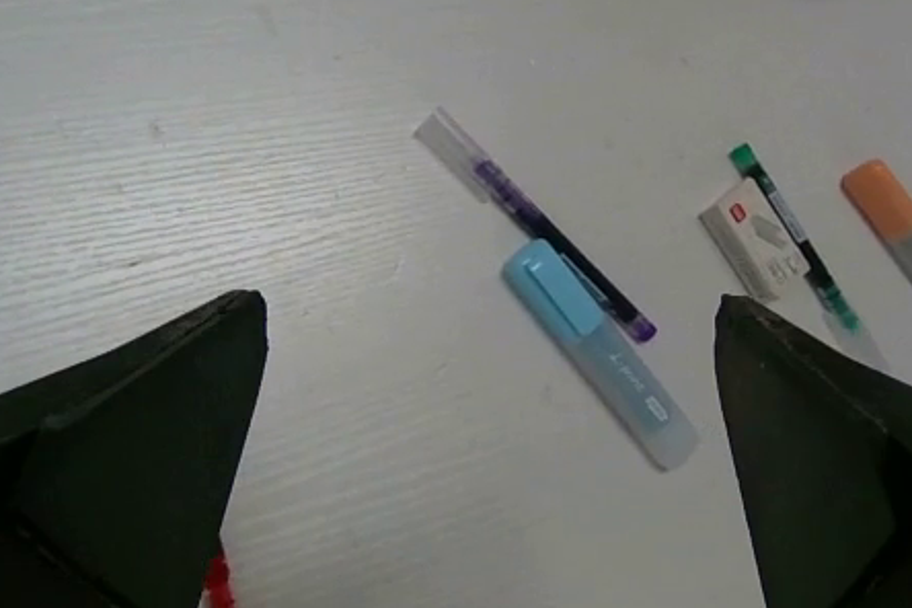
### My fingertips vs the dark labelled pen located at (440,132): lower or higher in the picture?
lower

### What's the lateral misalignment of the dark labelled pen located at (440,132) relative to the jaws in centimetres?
left 2.8

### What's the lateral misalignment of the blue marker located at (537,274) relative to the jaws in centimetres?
right 1.4

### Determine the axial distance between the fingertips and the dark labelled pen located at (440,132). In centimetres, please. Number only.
17.2

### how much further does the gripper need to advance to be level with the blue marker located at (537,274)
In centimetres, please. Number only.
11.8

